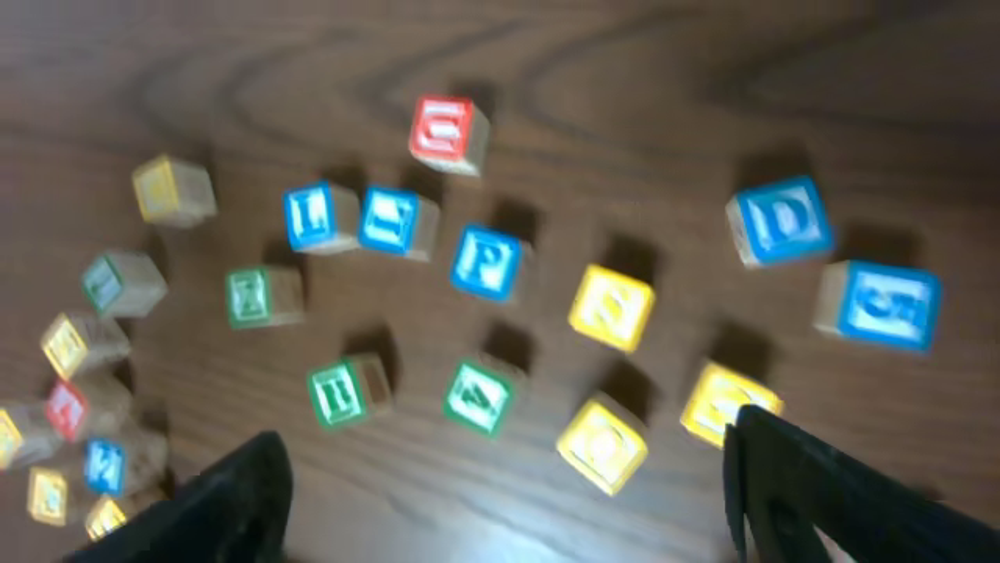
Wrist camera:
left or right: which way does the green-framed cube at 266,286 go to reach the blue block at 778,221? Right.
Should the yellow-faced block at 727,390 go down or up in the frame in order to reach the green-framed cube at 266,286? Up.
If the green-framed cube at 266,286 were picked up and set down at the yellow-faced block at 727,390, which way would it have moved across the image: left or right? Right.
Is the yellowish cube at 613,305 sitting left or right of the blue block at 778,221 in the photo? Left.
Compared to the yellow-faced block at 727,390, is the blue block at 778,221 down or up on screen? Up.
